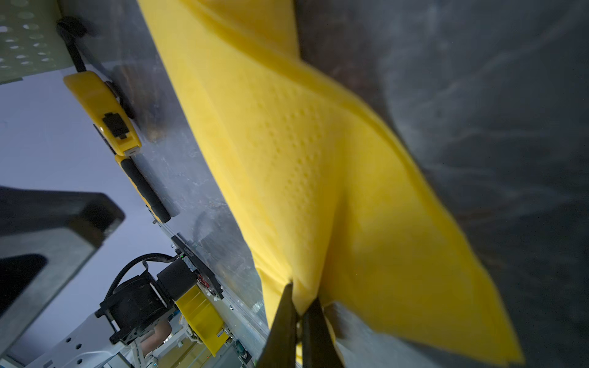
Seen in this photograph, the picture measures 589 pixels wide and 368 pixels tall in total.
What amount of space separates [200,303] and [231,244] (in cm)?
73.4

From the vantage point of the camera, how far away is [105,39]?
0.13 metres

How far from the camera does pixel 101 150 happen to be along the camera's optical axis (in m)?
0.53

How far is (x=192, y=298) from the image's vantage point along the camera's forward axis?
29.56 inches

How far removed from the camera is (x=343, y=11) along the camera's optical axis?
37 mm

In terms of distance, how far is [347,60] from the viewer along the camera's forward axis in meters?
0.04

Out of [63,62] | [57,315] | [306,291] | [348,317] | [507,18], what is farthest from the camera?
[57,315]

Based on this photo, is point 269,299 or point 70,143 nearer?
point 269,299

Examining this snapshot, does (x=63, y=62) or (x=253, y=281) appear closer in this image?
(x=253, y=281)

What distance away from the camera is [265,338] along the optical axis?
306 millimetres

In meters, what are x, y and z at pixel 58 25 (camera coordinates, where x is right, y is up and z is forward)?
(-0.193, 0.114, 0.166)

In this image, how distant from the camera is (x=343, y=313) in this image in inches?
3.76

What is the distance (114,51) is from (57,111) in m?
0.54

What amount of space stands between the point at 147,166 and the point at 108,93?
12.6cm

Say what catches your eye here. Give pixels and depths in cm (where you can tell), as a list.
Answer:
- napkin (318, 159)
- yellow tape measure (105, 111): 16.1 cm

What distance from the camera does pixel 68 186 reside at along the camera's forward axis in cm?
50.1

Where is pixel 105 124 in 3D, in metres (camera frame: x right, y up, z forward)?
(-0.152, 0.039, 0.163)

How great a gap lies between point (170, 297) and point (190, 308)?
0.44m
